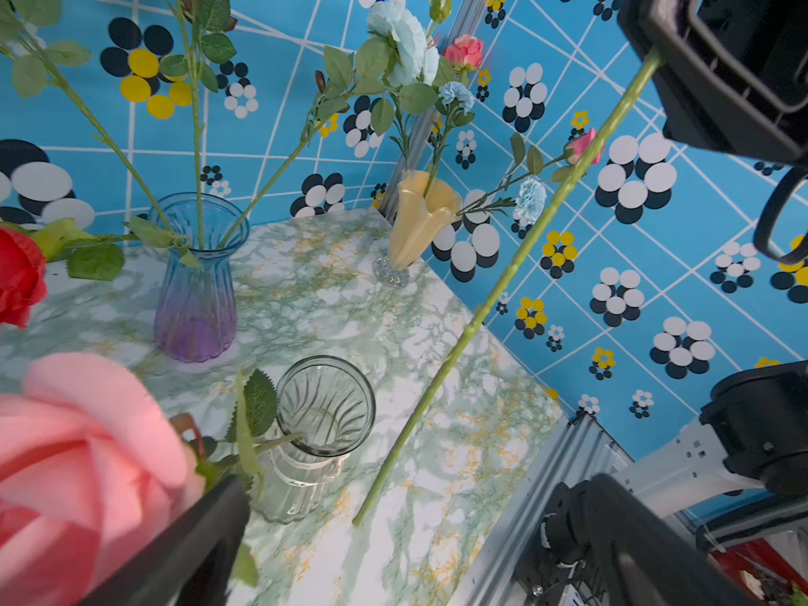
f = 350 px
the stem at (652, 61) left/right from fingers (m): 0.08 right
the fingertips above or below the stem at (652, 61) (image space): below
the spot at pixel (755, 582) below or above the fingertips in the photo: below
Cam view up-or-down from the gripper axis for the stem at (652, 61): up
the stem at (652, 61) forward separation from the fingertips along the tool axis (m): 0.08
